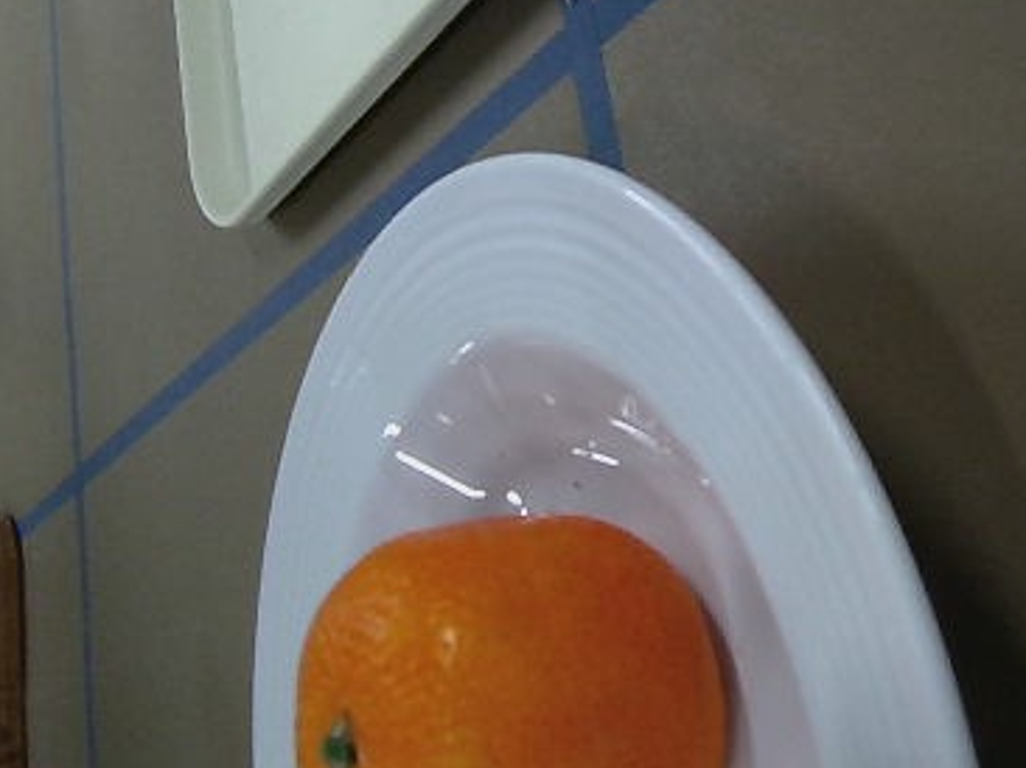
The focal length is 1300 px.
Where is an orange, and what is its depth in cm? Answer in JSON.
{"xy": [511, 699], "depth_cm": 17.3}
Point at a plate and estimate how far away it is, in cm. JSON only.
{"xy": [542, 346], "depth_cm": 21.7}
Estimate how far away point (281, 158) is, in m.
0.347
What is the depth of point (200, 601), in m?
0.432
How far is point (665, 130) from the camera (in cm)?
24.0
